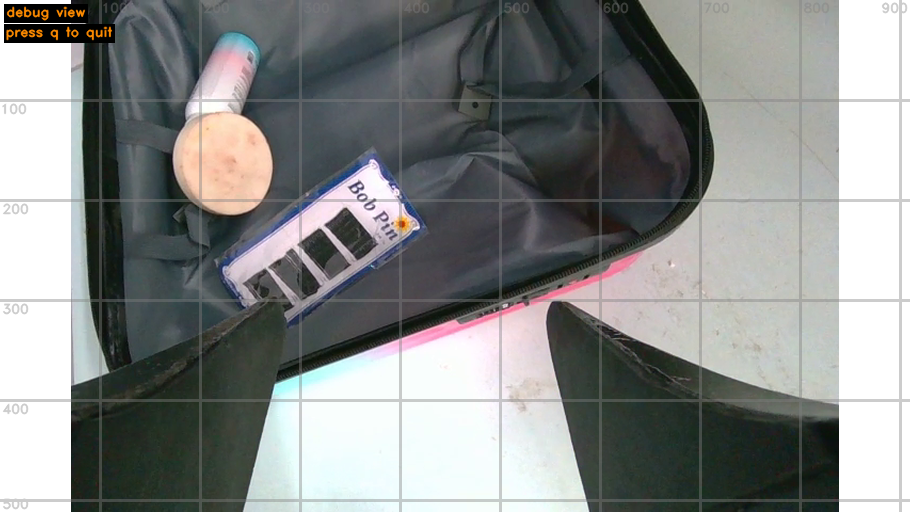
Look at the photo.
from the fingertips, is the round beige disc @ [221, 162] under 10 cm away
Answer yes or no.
No.
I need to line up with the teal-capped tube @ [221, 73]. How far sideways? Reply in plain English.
My estimate is 18.3 cm left.
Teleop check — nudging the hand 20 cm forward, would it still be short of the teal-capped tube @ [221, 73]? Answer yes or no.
Yes.
